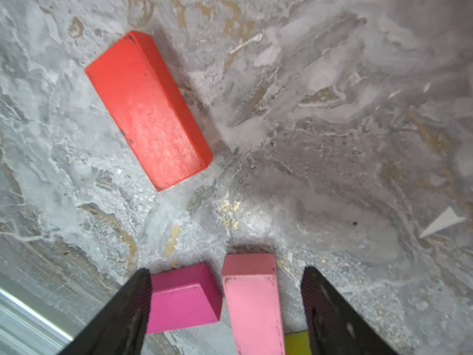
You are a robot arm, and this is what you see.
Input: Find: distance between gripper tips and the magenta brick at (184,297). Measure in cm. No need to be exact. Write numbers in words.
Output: four centimetres
